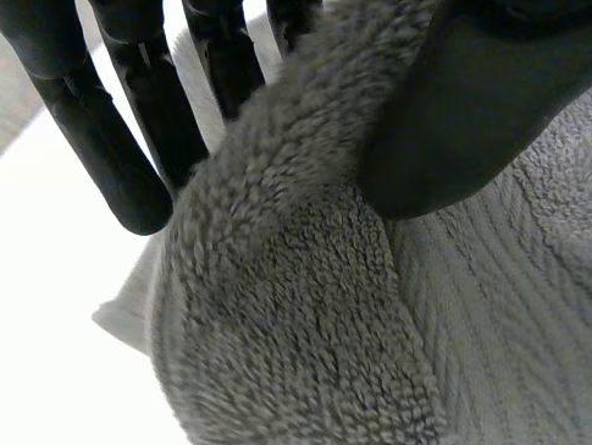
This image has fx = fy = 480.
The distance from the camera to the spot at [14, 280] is 35.7 centimeters.
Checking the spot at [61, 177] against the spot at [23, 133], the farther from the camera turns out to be the spot at [23, 133].
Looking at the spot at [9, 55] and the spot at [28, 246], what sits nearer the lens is the spot at [28, 246].
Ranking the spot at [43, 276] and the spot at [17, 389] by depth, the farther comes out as the spot at [43, 276].
